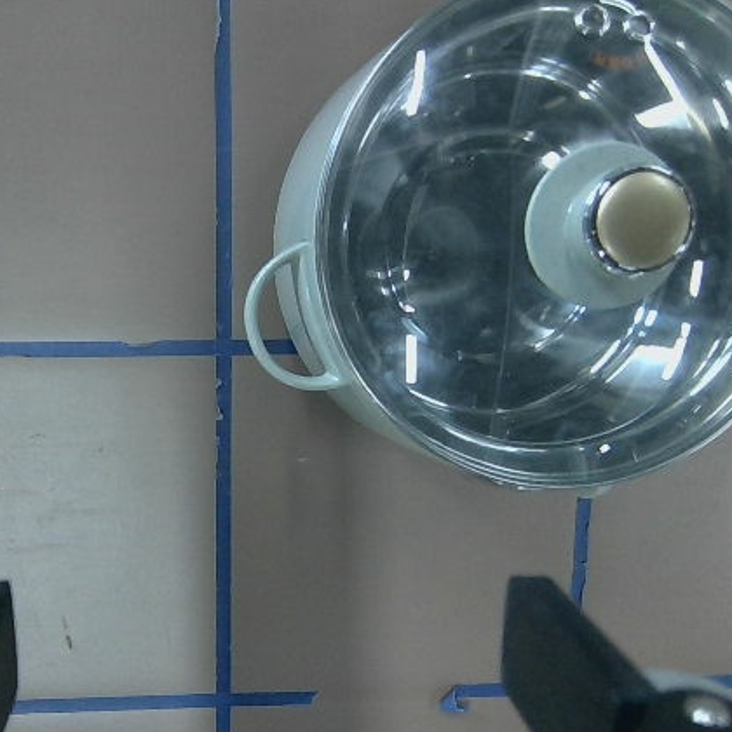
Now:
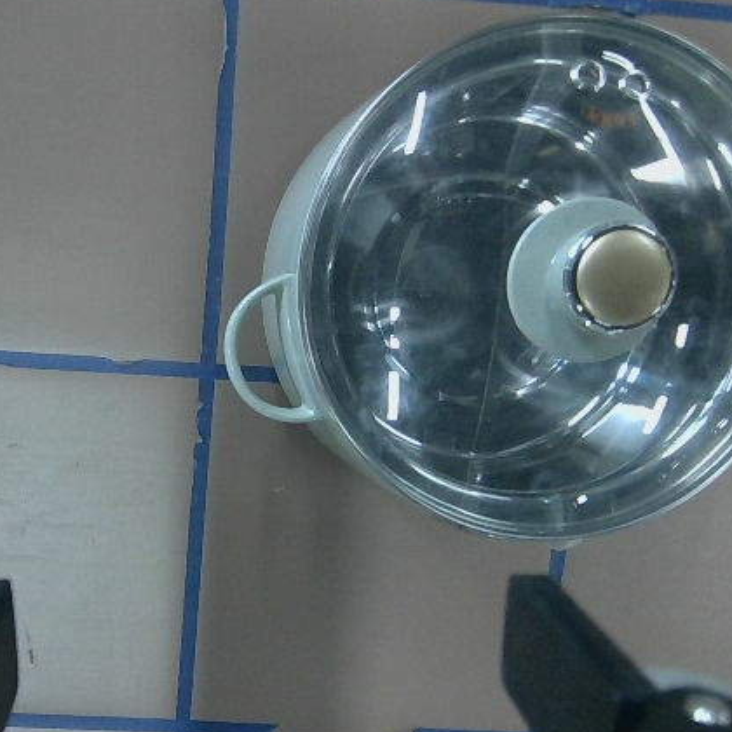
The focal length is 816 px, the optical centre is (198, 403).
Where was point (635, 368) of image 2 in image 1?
[652, 312]
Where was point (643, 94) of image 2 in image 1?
[648, 36]
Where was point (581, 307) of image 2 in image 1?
[602, 253]
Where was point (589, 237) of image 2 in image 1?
[606, 183]
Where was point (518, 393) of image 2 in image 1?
[536, 346]
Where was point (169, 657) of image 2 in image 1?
[206, 634]
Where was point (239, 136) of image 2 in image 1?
[239, 109]
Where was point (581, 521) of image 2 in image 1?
[605, 469]
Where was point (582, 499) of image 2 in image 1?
[605, 448]
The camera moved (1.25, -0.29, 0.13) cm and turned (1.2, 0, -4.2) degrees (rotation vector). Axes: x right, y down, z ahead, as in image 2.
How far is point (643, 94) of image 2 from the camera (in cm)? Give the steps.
Match in image 1: (648, 36)
Lens distortion: small
Without the rotation = (648, 36) rotated by (-1.2, 0, 4.2) degrees = (669, 90)
Shift in x = 669 - 643 = 26 px
Pixels from centre = 669 - 198 = 471 px
Depth = (focal length · move right - pixels from centre · move ahead) / shift = (816 · 1.25 - 471 · 0.13) / 26 = (1020 - 61.23) / 26 = 958.77 / 26 = 36.9 cm
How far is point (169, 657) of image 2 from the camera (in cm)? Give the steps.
Match in image 1: (206, 634)
Lens distortion: small
Without the rotation = (206, 634) rotated by (-1.2, 0, 4.2) degrees = (188, 653)
Shift in x = 188 - 169 = 19 px
Pixels from centre = 188 - 198 = -10 px
Depth = (focal length · move right - pixels from centre · move ahead) / shift = (816 · 1.25 - (-10) · 0.13) / 19 = (1020 - (-1.3)) / 19 = 1021.3 / 19 = 53.8 cm
